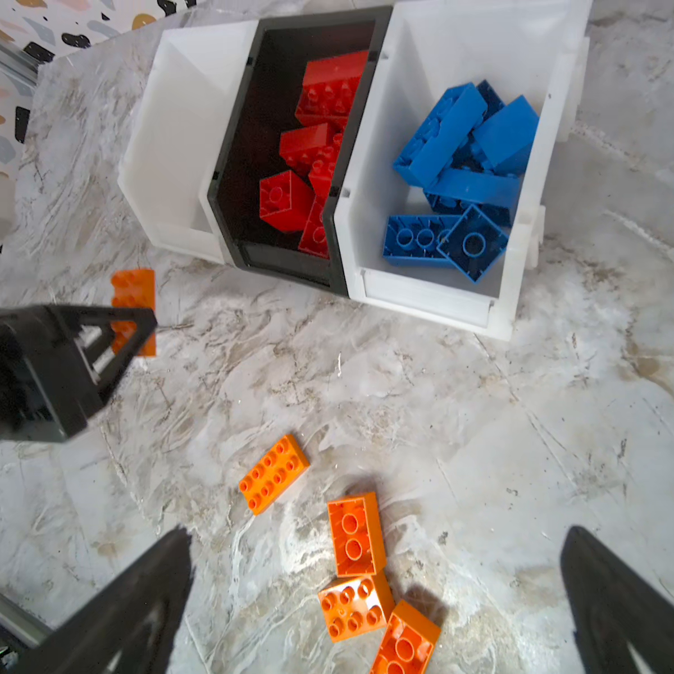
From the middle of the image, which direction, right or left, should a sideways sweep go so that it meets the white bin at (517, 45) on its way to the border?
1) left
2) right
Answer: 2
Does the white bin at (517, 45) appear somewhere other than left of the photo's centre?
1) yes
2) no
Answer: 1
